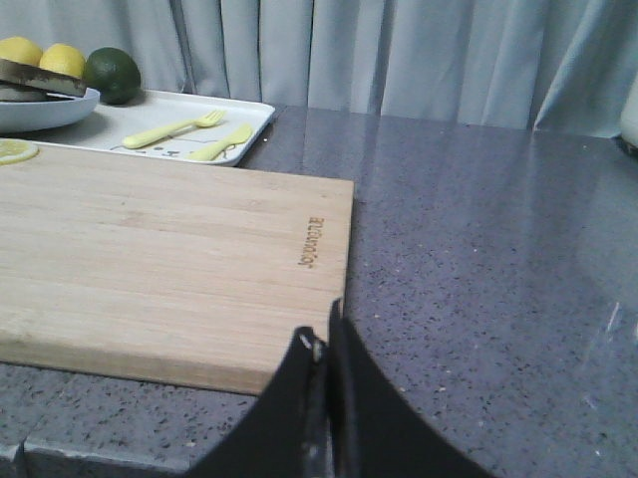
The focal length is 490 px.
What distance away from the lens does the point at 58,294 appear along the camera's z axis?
242 millimetres

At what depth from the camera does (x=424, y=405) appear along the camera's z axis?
218 mm

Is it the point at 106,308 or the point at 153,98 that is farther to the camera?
the point at 153,98

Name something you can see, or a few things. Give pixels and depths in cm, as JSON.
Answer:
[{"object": "tray", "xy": [200, 123], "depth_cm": 57.6}, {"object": "pale yellow fork", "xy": [171, 128], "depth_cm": 53.4}, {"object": "board", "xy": [170, 250], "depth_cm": 28.9}]

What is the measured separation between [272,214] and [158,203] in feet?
0.265

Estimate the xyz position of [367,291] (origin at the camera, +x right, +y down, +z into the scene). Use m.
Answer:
(0.031, 0.039, 0.298)

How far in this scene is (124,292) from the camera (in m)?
0.248

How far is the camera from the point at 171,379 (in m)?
0.214

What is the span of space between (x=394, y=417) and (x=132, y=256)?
0.236 m

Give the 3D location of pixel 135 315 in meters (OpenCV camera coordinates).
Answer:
(-0.085, 0.041, 0.233)

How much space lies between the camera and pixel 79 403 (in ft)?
0.668

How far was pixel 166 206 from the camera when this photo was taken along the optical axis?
1.129ft

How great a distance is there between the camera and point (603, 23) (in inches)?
25.49

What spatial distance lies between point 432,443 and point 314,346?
3.6cm

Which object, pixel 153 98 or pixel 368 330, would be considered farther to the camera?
pixel 153 98

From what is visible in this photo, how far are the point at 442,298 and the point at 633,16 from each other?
58.6cm

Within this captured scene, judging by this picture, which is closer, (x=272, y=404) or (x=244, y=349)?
(x=272, y=404)

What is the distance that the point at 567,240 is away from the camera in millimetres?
392
